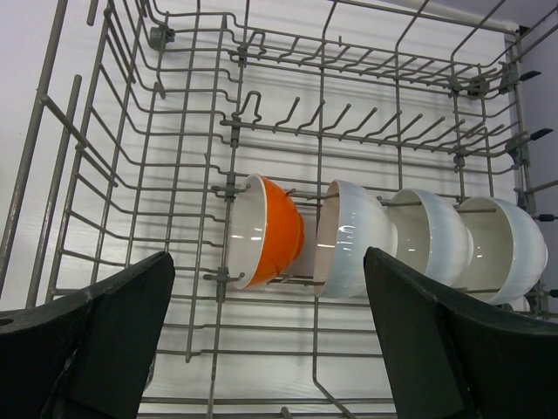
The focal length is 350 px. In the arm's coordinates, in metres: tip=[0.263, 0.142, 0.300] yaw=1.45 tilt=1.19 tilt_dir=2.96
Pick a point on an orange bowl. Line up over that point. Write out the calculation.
Orange bowl: at (275, 232)
Where the gripper would land: (242, 298)
Gap right in the picture ~ 0.023 m
Gap up in the picture ~ 0.049 m
Picture right, in the arm's axes = (cos(yaw), sin(yaw)) = (cos(1.45), sin(1.45)) = (0.121, 0.993)
Picture up, in the arm's axes = (-sin(yaw), cos(yaw)) = (-0.993, 0.121)
Move = gap right * picture right + gap up * picture up = 0.023 * (0.121, 0.993) + 0.049 * (-0.993, 0.121) = (-0.046, 0.029) m
New position = tip + move = (0.263, 0.142) + (-0.046, 0.029) = (0.217, 0.171) m
Length of the move = sqrt((-0.046)**2 + 0.029**2) = 0.054 m
Lined up already (within 0.02 m)? 0.054 >= 0.02, so no
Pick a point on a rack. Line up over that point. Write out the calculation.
Rack: at (318, 131)
Where the gripper would land: (242, 298)
Gap right in the picture ~ 0.094 m
Gap up in the picture ~ 0.211 m
Picture right, in the arm's axes = (cos(yaw), sin(yaw)) = (cos(1.45), sin(1.45)) = (0.121, 0.993)
Picture up, in the arm's axes = (-sin(yaw), cos(yaw)) = (-0.993, 0.121)
Move = gap right * picture right + gap up * picture up = 0.094 * (0.121, 0.993) + 0.211 * (-0.993, 0.121) = (-0.198, 0.119) m
New position = tip + move = (0.263, 0.142) + (-0.198, 0.119) = (0.065, 0.261) m
Length of the move = sqrt((-0.198)**2 + 0.119**2) = 0.231 m
Lined up already (within 0.02 m)? 0.231 >= 0.02, so no
